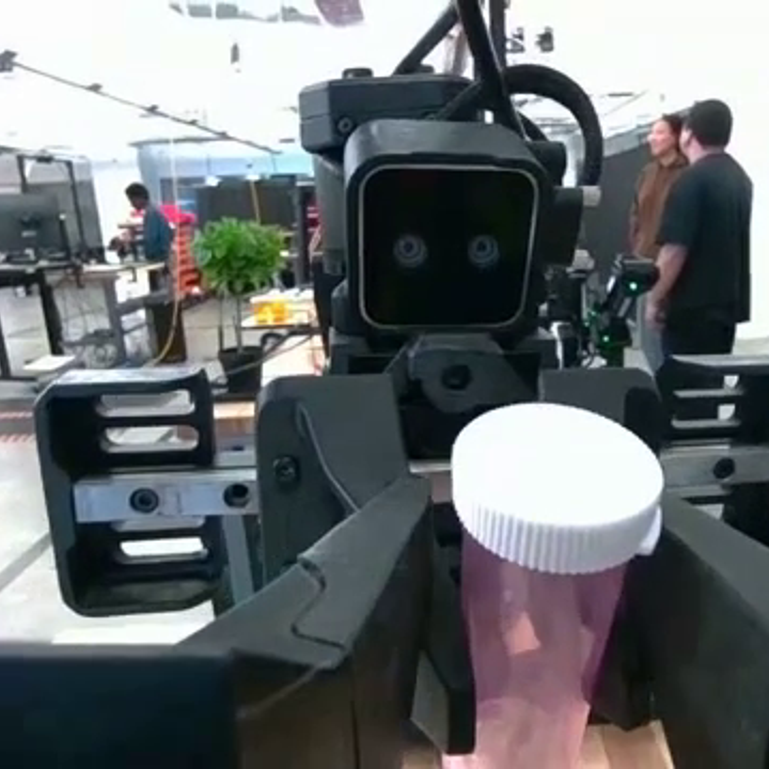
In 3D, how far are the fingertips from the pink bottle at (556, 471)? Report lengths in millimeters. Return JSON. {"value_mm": 28}
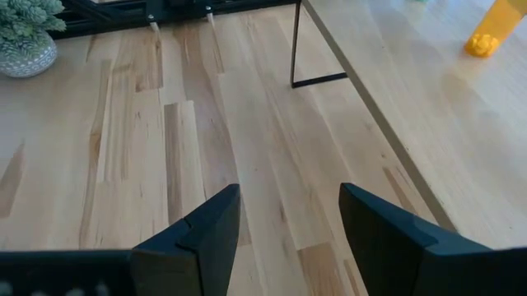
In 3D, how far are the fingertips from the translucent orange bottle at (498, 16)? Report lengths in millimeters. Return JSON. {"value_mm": 231}
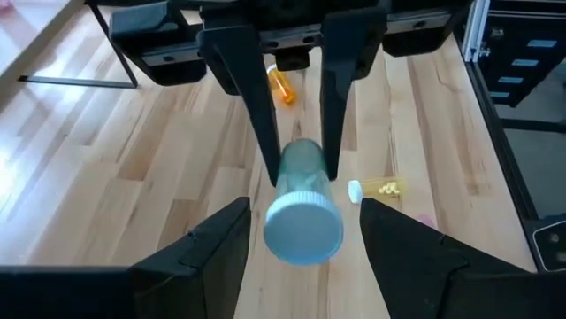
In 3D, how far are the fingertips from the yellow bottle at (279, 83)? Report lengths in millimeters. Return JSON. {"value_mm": 342}
